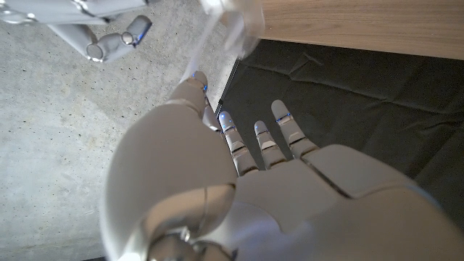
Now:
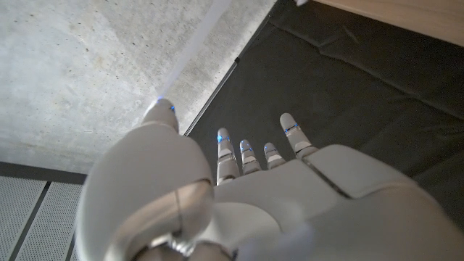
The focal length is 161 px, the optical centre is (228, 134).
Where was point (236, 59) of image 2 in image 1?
[219, 101]
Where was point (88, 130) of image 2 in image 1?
[89, 211]
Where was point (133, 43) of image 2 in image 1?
[122, 116]
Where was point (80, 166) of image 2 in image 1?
[85, 252]
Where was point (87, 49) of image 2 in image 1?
[79, 135]
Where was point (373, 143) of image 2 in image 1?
[366, 151]
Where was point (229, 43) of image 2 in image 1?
[209, 89]
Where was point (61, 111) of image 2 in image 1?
[59, 200]
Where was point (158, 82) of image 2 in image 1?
hidden
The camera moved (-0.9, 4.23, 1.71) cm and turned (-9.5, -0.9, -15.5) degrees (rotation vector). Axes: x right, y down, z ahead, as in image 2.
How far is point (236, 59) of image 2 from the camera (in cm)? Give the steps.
Match in image 1: (219, 101)
Lens distortion: small, but non-square pixels can throw off triangulation
Depth ≈ 87.8 cm
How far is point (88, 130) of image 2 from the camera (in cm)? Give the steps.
Match in image 1: (89, 211)
Lens distortion: small, but non-square pixels can throw off triangulation
Depth ≈ 94.2 cm
